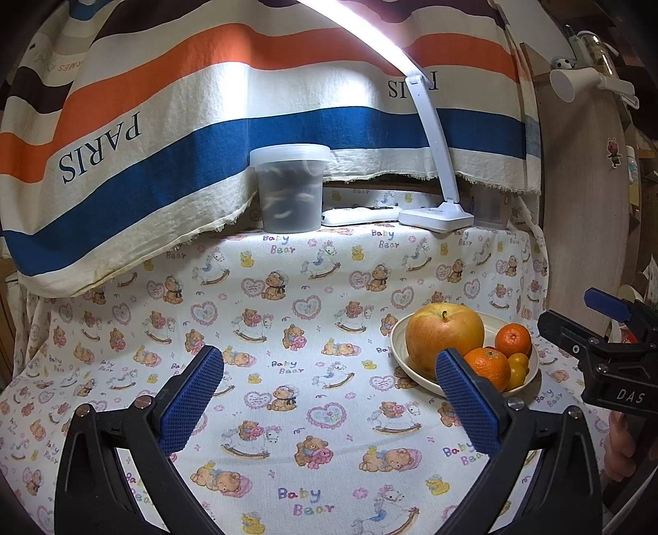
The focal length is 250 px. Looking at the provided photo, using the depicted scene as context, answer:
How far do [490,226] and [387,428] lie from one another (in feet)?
1.22

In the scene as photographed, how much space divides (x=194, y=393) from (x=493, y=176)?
422 millimetres

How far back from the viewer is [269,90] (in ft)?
0.95

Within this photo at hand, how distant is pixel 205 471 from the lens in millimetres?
136

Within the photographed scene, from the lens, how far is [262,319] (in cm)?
30.9

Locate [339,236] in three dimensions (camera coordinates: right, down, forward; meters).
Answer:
(0.014, -0.045, 0.300)

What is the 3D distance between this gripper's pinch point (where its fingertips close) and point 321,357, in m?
0.18

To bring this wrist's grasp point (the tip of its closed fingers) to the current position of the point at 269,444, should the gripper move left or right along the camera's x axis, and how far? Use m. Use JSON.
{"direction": "left", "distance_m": 0.048}

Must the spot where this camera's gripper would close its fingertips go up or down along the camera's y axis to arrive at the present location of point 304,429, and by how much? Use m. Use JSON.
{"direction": "down", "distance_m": 0.100}

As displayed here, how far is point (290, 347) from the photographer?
12.22 inches

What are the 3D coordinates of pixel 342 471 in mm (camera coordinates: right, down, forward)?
(12, 148, 148)

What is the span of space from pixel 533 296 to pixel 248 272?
52.2 cm

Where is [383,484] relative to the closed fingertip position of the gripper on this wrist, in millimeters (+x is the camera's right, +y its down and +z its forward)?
(41, 118, 2)

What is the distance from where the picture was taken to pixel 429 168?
1.180 feet

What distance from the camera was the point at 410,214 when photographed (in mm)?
339

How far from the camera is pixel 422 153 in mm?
362

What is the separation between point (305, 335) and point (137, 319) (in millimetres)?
234

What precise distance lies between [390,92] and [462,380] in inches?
17.72

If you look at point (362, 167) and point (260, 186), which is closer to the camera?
point (260, 186)

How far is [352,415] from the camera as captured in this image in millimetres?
207

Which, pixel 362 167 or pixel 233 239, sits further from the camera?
pixel 362 167

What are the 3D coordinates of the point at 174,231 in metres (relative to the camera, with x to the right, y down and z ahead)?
(-0.160, -0.046, 0.226)

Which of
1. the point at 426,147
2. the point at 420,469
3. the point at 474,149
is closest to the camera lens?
the point at 420,469

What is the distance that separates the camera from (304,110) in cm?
31.2

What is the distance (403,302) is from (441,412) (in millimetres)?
173

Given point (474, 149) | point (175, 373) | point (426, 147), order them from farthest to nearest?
1. point (426, 147)
2. point (474, 149)
3. point (175, 373)

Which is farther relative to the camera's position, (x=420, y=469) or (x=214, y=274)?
(x=214, y=274)
